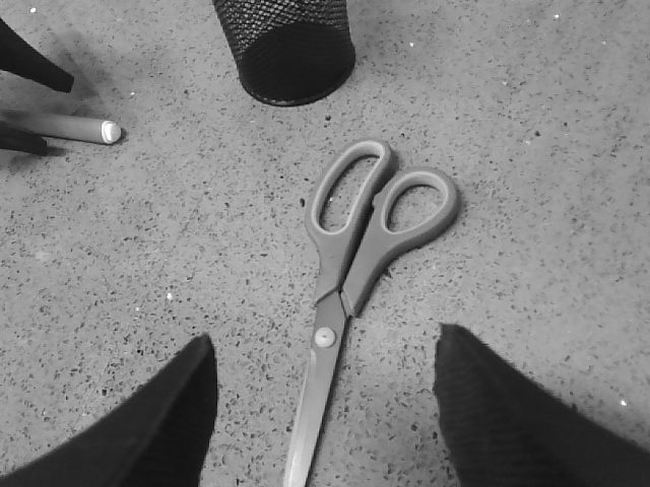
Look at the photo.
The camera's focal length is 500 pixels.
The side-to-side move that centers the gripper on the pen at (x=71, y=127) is 170 mm left.
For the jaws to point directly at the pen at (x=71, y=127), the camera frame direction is up.
